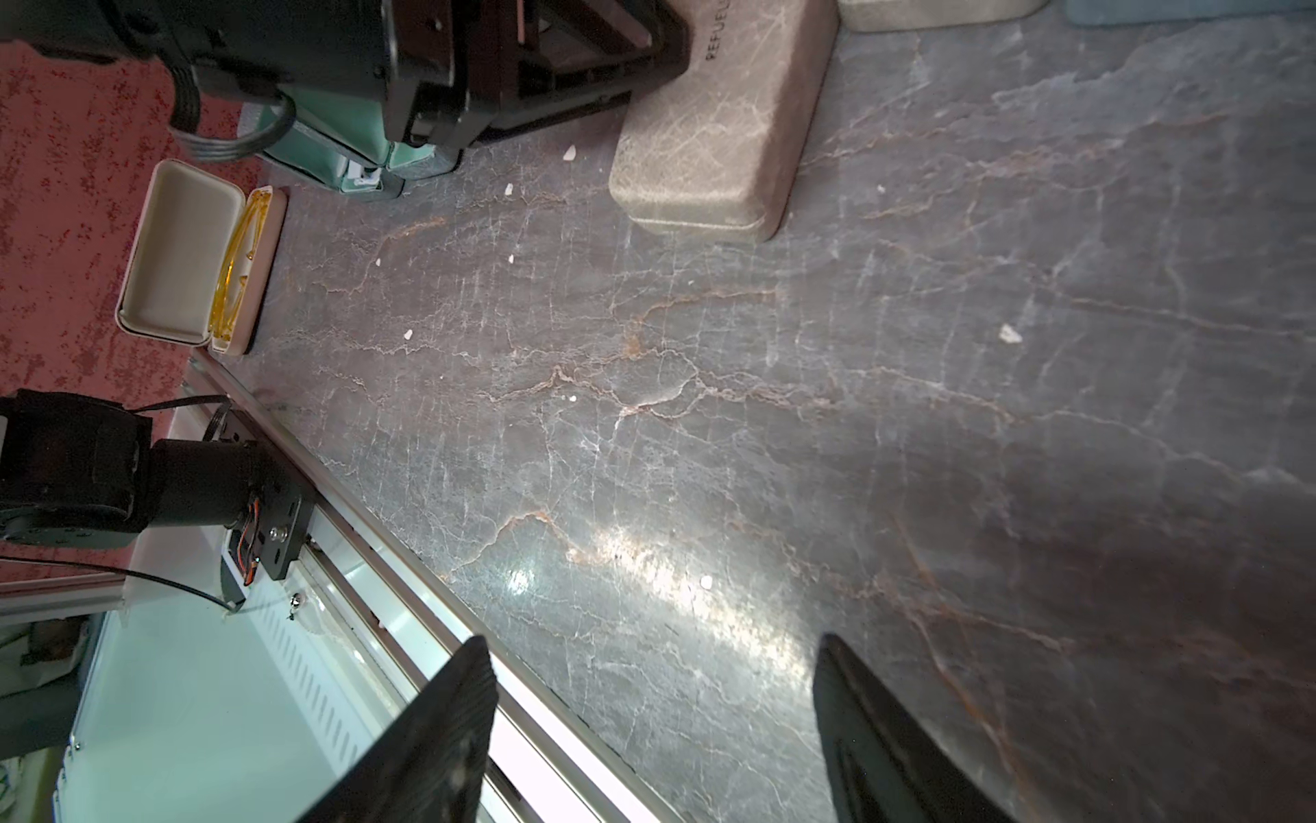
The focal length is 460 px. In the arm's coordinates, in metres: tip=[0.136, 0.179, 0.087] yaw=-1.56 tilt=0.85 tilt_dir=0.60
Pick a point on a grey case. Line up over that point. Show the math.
Grey case: at (710, 144)
Spot straight below the gripper: (775, 603)
Gap right in the picture ≈ -0.003 m
Gap up in the picture ≈ 0.148 m
Picture right, in the arm's axes = (cos(yaw), sin(yaw)) = (cos(-1.56), sin(-1.56)) = (0.011, -1.000)
Picture up, in the arm's axes = (-sin(yaw), cos(yaw)) = (1.000, 0.011)
Move = gap right * picture right + gap up * picture up = -0.003 * (0.011, -1.000) + 0.148 * (1.000, 0.011) = (0.148, 0.005) m
New position = tip + move = (0.136, 0.179) + (0.148, 0.005) = (0.284, 0.184) m
Length of the move = sqrt(0.148^2 + 0.005^2) = 0.148 m
Lined up before moving (within 0.02 m)? 0.148 >= 0.02, so no
